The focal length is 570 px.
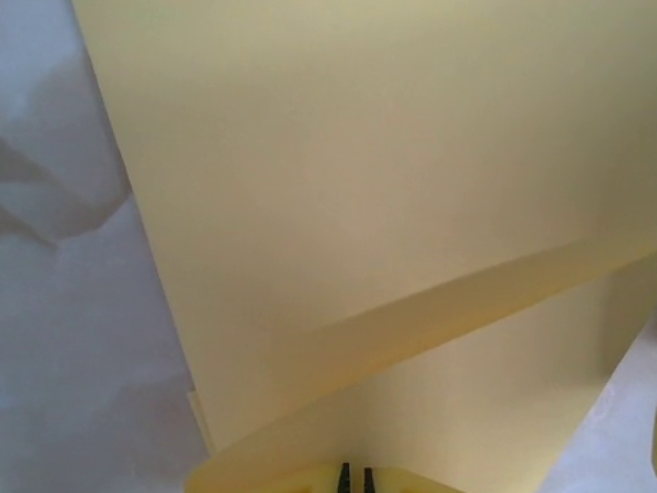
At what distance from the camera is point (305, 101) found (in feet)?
0.321

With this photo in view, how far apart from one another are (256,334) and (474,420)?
4.3 cm

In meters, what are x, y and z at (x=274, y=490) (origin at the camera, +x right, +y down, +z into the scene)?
(-0.008, 0.035, 0.078)

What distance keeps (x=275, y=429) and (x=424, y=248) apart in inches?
1.69

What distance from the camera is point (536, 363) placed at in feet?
0.340

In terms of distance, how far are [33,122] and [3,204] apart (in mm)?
15

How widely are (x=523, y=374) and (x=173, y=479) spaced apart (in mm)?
69

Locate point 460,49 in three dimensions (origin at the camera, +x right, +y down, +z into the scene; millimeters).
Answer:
(23, -35, 101)

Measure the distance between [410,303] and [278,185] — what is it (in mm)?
32

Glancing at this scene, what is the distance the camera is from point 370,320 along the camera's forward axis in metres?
0.102

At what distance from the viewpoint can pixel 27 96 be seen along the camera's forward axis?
3.81 inches

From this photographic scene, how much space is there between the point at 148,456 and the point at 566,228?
9.1cm

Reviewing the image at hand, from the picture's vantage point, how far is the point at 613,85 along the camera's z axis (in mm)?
108

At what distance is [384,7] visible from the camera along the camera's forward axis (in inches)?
3.86

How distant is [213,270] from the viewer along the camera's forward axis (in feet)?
0.328

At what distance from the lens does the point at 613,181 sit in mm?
109

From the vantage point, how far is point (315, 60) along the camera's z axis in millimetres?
97

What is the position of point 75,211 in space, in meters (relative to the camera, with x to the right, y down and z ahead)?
(-0.044, -0.006, 0.099)
